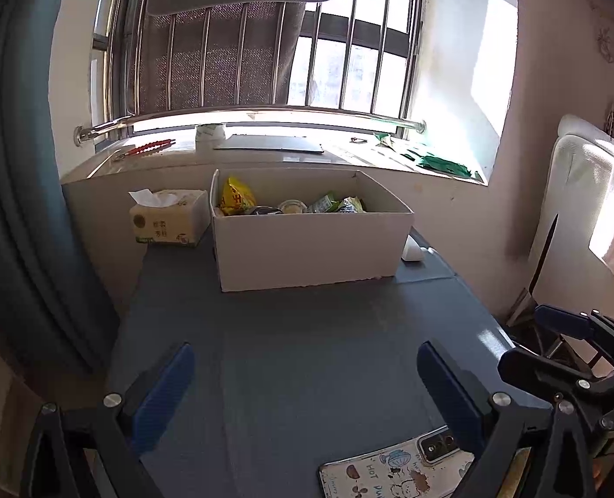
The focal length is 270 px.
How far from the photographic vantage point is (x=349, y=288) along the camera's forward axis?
0.404 metres

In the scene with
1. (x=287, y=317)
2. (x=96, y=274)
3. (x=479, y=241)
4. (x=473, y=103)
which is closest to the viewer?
(x=287, y=317)

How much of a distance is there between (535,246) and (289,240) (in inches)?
33.05

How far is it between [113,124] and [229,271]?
2.637 ft

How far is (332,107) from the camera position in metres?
0.906

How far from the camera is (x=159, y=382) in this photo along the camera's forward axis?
2.80 inches

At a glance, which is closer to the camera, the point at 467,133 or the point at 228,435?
the point at 228,435

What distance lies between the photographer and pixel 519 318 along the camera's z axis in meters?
1.122

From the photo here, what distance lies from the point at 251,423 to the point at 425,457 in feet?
0.576

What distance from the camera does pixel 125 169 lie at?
1.594 feet

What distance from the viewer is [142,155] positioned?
581mm

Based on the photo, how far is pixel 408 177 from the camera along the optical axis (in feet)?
2.029

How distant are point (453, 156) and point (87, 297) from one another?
1217 millimetres

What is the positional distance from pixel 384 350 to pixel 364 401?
0.079 metres

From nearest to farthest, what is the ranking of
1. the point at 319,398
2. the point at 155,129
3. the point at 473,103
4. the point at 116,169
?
the point at 319,398 → the point at 116,169 → the point at 473,103 → the point at 155,129

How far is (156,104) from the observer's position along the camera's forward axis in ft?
2.492

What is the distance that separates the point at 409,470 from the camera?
0.171m

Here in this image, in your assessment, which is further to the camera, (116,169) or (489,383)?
(116,169)

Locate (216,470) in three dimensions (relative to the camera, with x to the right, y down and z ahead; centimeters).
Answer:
(-8.2, 19.7, 16.9)

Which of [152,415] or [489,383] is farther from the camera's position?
[489,383]

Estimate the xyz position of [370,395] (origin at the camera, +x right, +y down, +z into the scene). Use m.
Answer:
(0.069, 0.159, 0.255)

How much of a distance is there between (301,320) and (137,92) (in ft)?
3.194

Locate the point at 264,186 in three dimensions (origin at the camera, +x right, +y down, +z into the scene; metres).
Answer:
(-0.080, -0.120, 0.502)
